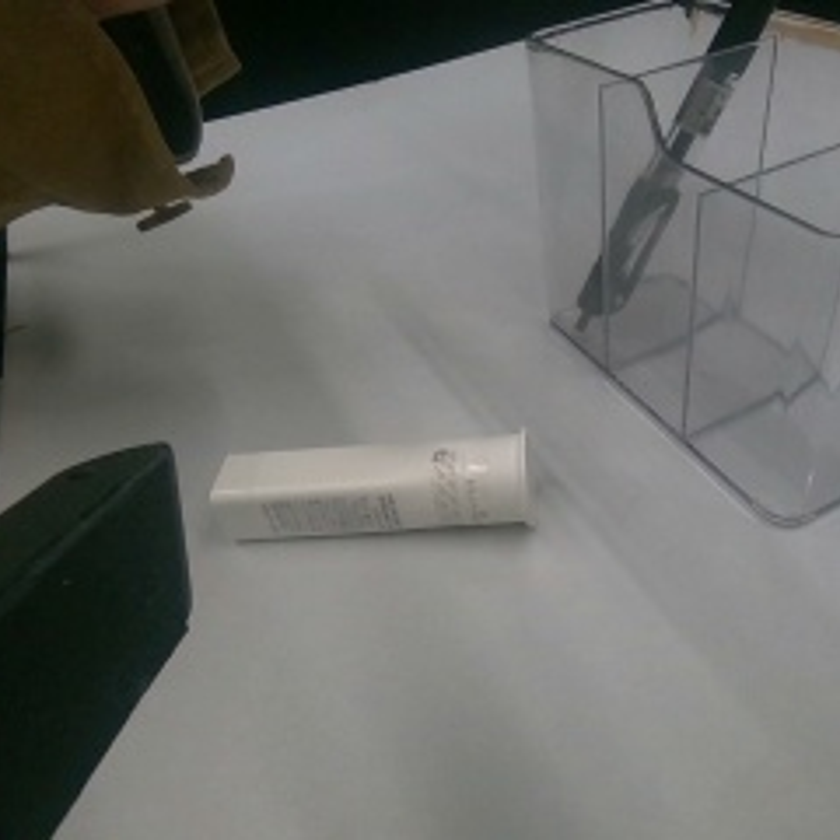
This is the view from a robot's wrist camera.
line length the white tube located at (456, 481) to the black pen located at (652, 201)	3.5 in
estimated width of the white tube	0.9 in
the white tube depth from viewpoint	7.9 in
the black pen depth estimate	7.6 in
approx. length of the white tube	3.4 in
